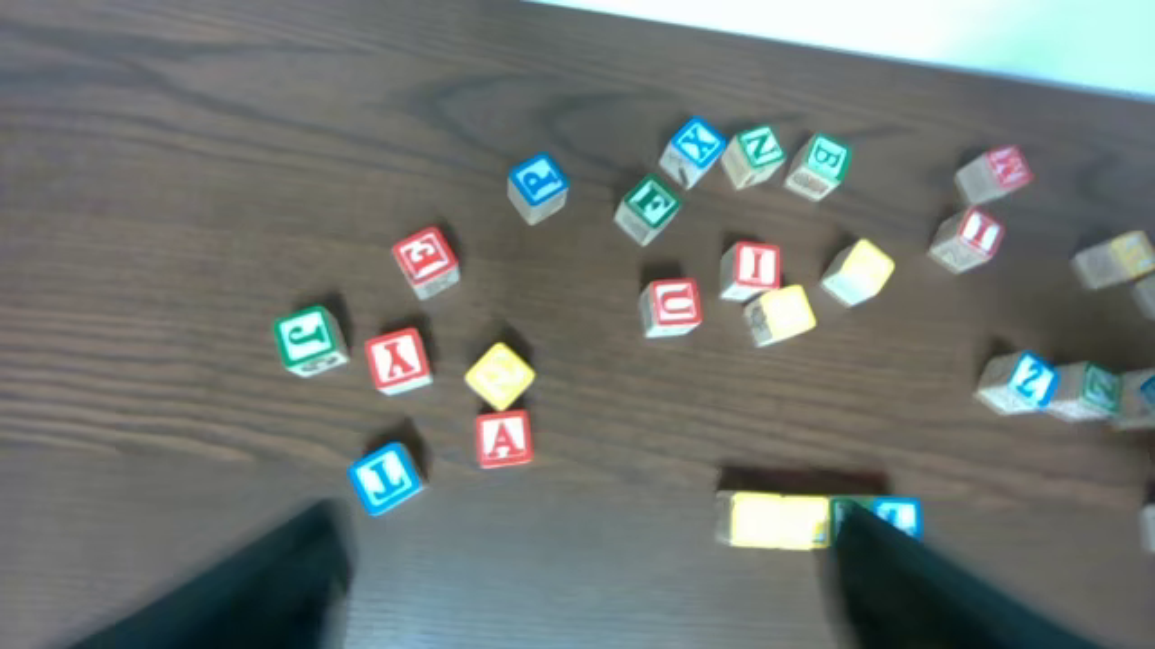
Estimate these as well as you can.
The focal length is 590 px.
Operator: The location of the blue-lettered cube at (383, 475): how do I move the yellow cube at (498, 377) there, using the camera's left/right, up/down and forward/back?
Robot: left by 6.1 centimetres; down by 5.2 centimetres; back by 2.1 centimetres
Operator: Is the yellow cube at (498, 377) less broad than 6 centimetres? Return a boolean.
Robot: true
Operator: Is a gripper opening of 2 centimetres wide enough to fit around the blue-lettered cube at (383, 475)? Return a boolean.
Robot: false
